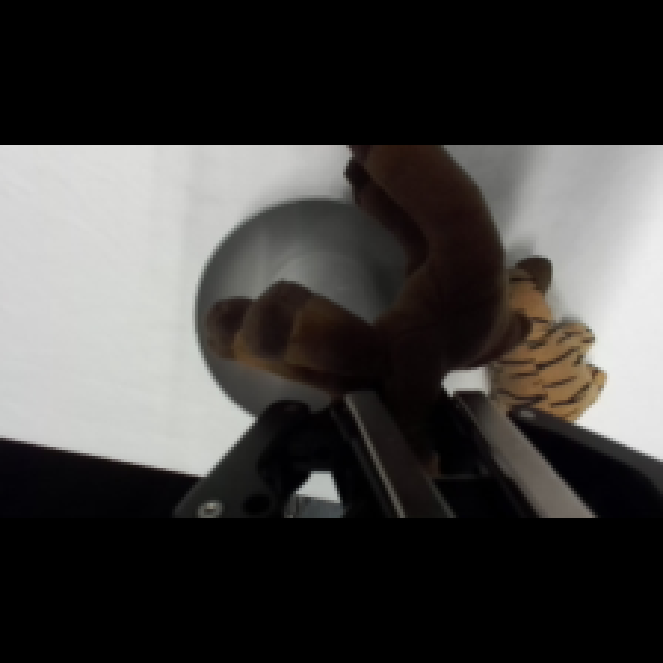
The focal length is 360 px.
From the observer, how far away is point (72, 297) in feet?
1.041

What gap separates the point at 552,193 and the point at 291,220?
0.656 feet

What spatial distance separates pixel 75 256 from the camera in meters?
0.306

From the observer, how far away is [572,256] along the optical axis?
28.8 cm

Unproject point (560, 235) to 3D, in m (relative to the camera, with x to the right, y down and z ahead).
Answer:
(0.180, -0.080, 0.283)

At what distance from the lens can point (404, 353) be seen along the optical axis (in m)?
0.117

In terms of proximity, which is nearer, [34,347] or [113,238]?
[113,238]

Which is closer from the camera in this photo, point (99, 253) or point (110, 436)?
point (99, 253)

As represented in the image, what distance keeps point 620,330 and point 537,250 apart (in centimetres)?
10.4

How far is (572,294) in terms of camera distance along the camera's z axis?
297 mm

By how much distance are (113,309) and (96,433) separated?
13.6 cm

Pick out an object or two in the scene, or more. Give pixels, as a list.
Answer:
- deer (454,285)
- grey bowl (282,273)

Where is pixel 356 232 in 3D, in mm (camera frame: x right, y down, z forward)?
(18, -79, 272)

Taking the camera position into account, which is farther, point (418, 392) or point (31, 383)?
point (31, 383)

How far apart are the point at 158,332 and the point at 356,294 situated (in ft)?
0.598

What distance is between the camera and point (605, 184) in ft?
0.887

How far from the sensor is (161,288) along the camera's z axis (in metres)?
0.311

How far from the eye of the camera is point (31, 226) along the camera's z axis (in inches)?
11.80
